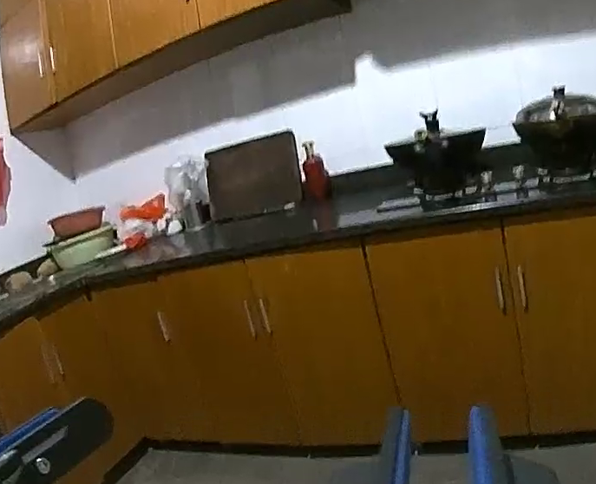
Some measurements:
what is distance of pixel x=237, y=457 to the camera 1858 mm
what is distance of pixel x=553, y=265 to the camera 1228 mm
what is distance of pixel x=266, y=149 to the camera 2081 mm
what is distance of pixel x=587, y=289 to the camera 1203 mm
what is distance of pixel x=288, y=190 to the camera 2053 mm
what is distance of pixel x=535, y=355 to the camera 1306 mm
